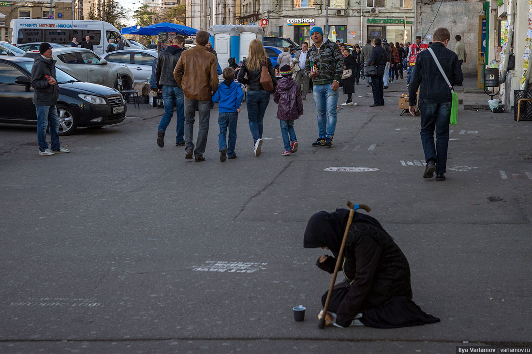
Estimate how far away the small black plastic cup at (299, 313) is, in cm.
374.8
